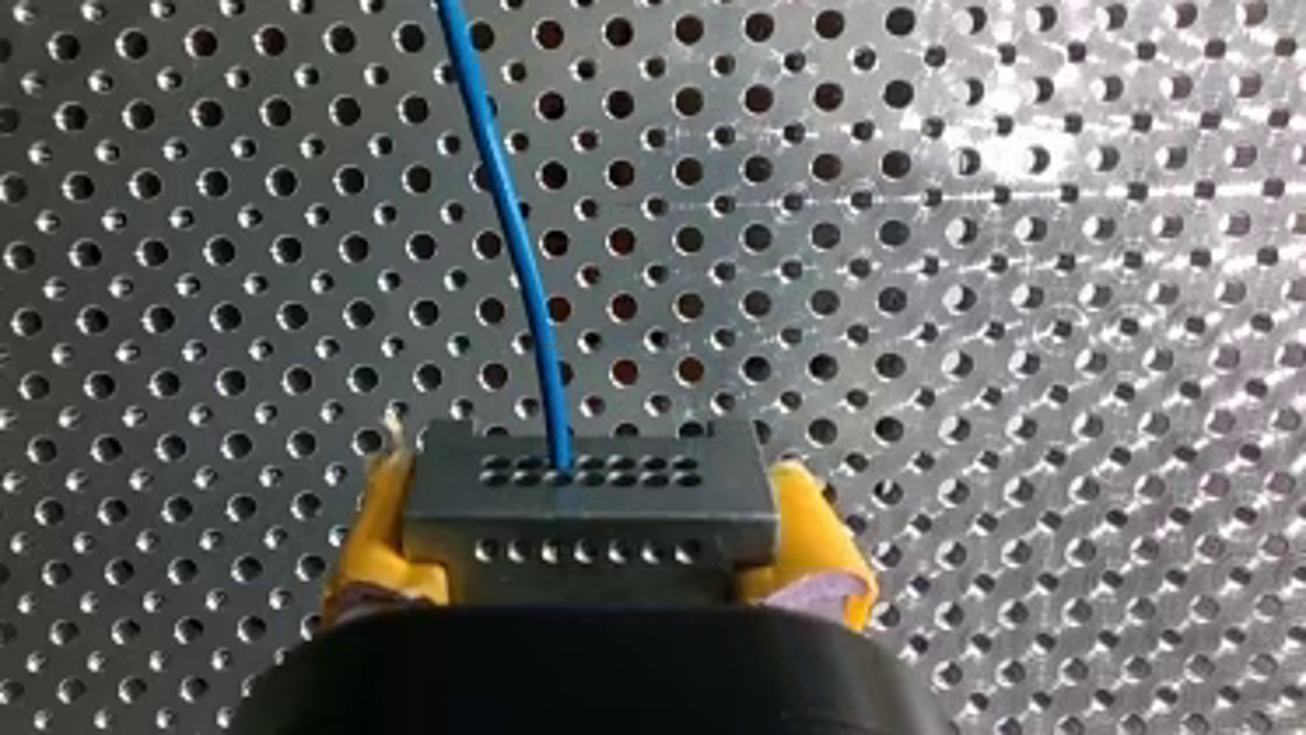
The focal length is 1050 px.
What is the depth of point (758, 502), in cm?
11.6
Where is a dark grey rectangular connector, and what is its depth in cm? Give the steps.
Location: (635, 530)
Edges: (407, 514), (775, 514)
Apparent size = 775 - 407 = 368 px
True size ≈ 4.0 cm
Depth = focal length × true size / apparent size = 1050 × 4.0 / 368 = 11.4 cm
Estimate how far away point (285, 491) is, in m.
0.33
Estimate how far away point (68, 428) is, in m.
0.33
